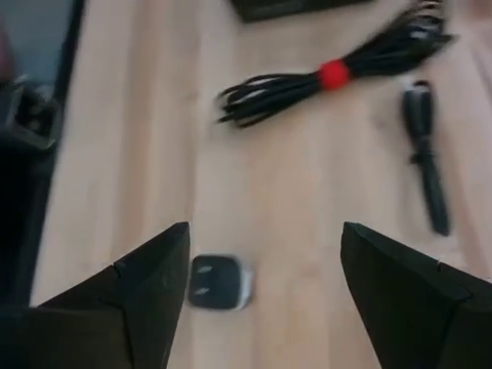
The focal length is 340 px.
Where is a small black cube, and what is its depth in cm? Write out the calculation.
Position in the image: (219, 276)
Endpoints: (217, 309), (224, 256)
Size in the image = √((224 - 217)² + (309 - 256)²) = 53 px
Physical size ≈ 3.1 cm
Depth = focal length × physical size / size in the image = 340 × 3.1 / 53 = 19.9 cm
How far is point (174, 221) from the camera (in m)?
0.261
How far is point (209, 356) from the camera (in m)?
0.222
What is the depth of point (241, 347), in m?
0.219
